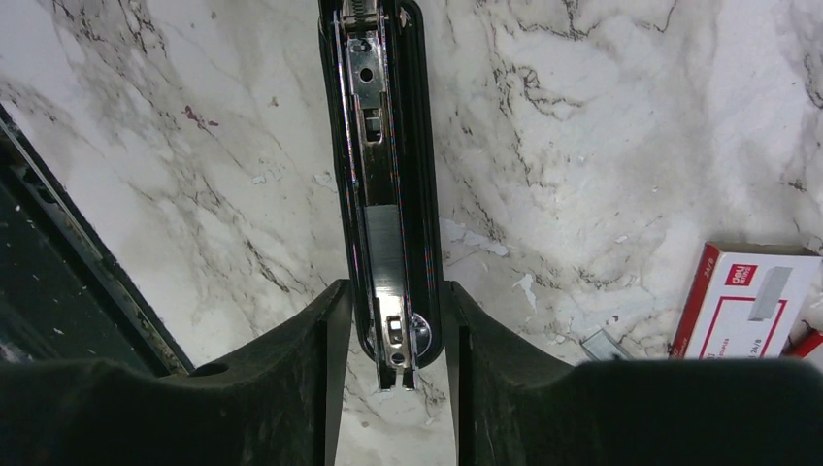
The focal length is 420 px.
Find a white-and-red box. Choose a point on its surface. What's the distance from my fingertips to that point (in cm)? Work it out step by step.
Where the fingertips would meet: at (399, 289), depth ≈ 14.9 cm
White-and-red box: at (752, 277), depth ≈ 16.8 cm
Forward = object depth − fingertip depth = 16.8 − 14.9 = 1.9 cm
Right of the fingertips ≈ 14.2 cm
Down from the fingertips ≈ -0.2 cm
Distance = √(forward² + right² + down²) = √(1.9² + 14.2² + (-0.2)²) = 14.3 cm
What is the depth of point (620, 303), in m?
0.188
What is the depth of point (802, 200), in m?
0.165
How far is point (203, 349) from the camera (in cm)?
21.6
